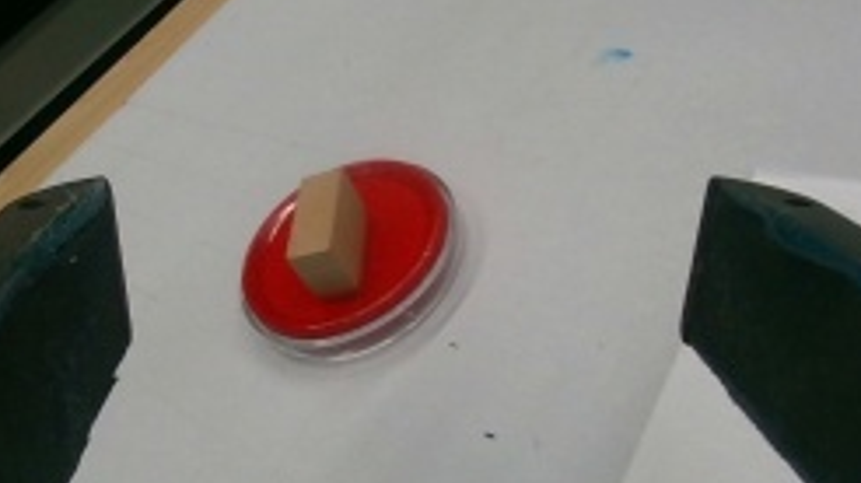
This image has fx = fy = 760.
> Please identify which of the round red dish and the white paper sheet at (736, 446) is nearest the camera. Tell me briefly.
The closer one is the white paper sheet.
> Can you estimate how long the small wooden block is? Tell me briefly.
Maybe 1.6 inches.
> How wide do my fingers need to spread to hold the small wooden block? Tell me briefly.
0.9 inches or so.
